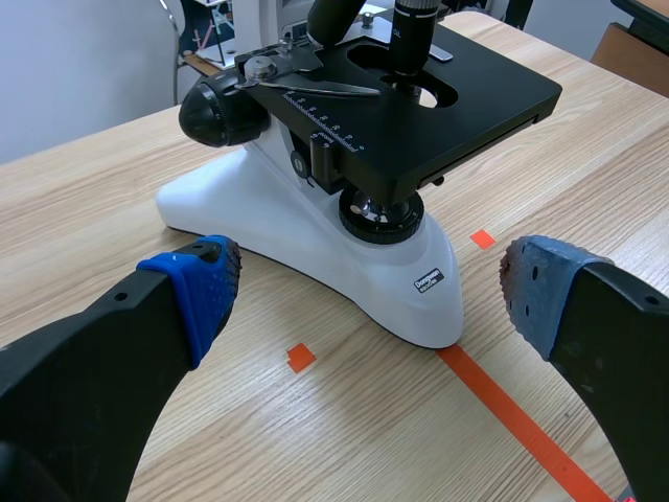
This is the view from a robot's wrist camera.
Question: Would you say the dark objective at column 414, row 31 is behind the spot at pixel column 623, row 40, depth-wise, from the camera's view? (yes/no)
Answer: no

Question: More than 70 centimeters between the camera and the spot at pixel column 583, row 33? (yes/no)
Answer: yes

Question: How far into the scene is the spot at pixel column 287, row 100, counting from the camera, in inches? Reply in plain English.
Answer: The distance between the lens and the spot at pixel column 287, row 100 is 8.8 inches.

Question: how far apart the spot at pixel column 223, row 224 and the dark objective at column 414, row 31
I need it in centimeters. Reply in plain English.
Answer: The distance separating the spot at pixel column 223, row 224 and the dark objective at column 414, row 31 is roughly 22.0 centimeters.

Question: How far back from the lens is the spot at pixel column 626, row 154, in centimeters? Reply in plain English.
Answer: Along the camera's viewing axis, the spot at pixel column 626, row 154 is 50.1 centimeters out.

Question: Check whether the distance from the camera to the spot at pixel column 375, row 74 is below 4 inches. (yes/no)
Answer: no

